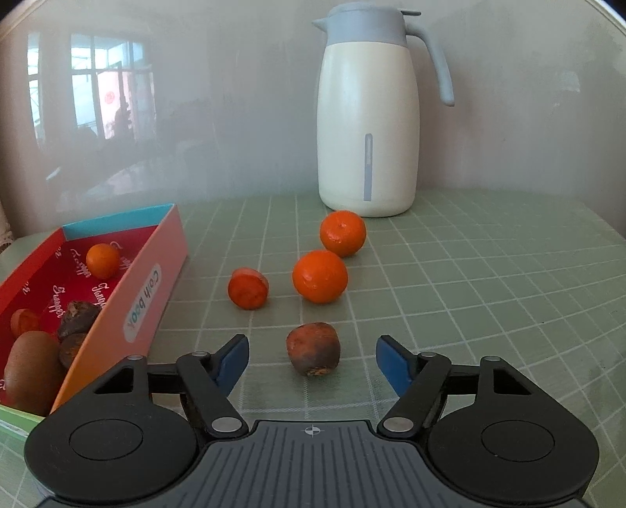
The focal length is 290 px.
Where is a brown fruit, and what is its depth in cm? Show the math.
Pixel: (313, 353)
Edge pixels: (308, 323), (319, 375)
Apparent span = √((319 - 308)² + (375 - 323)²) = 53 px
Physical span ≈ 2.9 cm
Depth = focal length · physical span / apparent span = 290 · 2.9 / 53 = 15.9 cm
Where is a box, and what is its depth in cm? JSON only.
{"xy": [145, 289], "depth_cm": 18.2}
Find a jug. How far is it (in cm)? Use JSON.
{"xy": [368, 129], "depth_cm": 28.3}
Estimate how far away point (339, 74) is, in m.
0.268
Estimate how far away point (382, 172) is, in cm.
30.6
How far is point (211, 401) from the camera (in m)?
0.069
